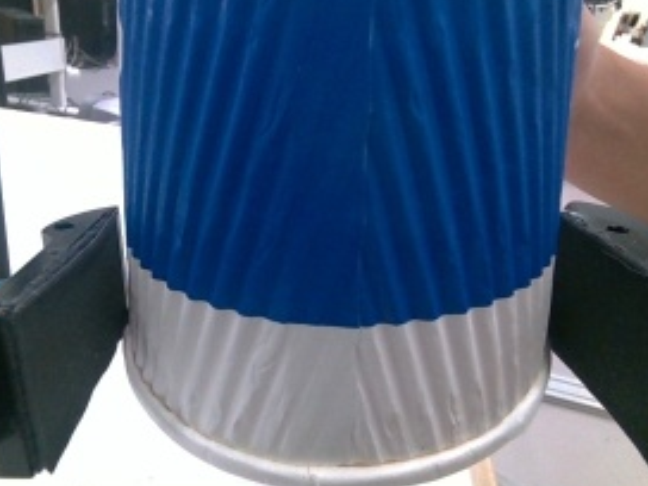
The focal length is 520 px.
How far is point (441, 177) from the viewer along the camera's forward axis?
62 millimetres

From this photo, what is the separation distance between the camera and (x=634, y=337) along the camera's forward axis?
0.076 m

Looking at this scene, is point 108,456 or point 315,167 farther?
point 108,456

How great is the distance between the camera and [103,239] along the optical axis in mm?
86

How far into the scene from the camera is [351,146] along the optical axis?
0.198ft

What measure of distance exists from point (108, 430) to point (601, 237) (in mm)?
189

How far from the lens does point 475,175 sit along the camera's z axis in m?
0.065

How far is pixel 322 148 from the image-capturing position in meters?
0.064

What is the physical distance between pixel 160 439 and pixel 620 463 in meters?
1.185

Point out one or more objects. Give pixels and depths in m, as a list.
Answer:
- cup (339, 125): 0.065 m

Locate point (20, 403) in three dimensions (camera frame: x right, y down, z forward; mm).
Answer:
(-38, 20, 63)

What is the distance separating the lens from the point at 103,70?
3.522 metres

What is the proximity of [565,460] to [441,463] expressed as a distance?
1.185 meters

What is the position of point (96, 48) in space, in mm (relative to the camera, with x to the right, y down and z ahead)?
(-1728, -1476, 3734)

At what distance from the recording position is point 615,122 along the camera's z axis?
0.256 metres

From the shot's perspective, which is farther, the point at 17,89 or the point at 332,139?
the point at 17,89

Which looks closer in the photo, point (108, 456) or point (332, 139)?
point (332, 139)

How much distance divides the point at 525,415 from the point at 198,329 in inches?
2.10
